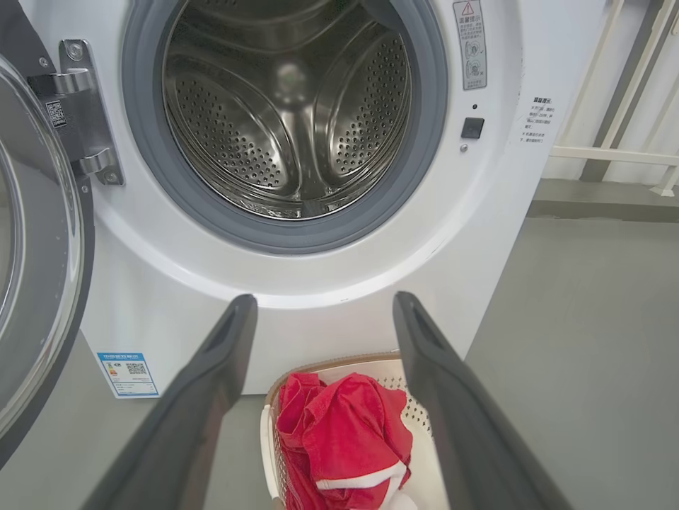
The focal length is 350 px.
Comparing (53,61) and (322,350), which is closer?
(53,61)

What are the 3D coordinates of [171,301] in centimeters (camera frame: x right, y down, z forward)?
(-24.0, 6.8, 48.0)

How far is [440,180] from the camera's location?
45.4 centimetres

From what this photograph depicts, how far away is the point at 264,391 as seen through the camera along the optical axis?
608mm

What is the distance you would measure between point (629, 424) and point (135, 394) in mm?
942

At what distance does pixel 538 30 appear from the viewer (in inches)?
14.14

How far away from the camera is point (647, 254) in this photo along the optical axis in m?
1.275

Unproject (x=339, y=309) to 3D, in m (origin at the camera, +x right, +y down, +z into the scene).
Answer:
(0.001, 0.086, 0.522)

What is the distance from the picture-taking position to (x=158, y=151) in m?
0.395

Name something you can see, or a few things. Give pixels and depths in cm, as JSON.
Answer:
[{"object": "clothes", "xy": [345, 440], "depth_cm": 43.4}, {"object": "drum", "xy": [288, 114], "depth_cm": 75.0}]

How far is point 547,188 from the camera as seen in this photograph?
5.182 ft

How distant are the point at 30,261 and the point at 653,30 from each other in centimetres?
204.7

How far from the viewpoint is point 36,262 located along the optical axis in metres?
0.277

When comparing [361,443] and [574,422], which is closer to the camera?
[361,443]

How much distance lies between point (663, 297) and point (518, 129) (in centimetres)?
105.1

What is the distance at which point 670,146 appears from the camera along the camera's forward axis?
5.196ft

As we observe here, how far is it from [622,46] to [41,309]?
198.1 cm

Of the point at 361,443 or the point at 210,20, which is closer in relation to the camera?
the point at 361,443
